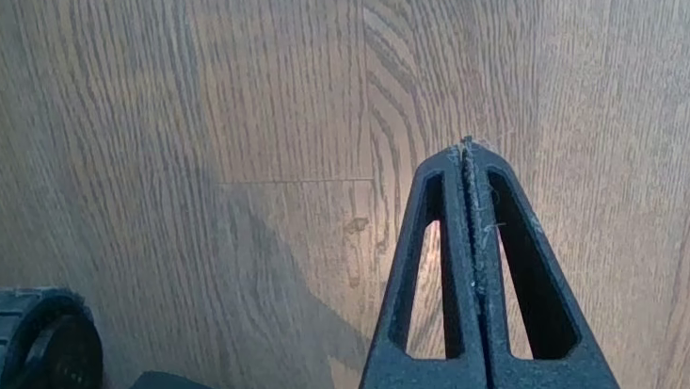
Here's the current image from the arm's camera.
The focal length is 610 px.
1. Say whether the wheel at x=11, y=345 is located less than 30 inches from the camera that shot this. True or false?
true
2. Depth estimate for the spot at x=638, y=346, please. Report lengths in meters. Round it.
0.50 meters
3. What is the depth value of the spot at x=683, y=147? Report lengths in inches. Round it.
17 inches
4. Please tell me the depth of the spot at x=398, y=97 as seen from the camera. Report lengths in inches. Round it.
18 inches
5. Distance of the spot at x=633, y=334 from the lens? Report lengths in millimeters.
495 millimeters
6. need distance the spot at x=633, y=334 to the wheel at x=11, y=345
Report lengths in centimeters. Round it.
49 centimeters
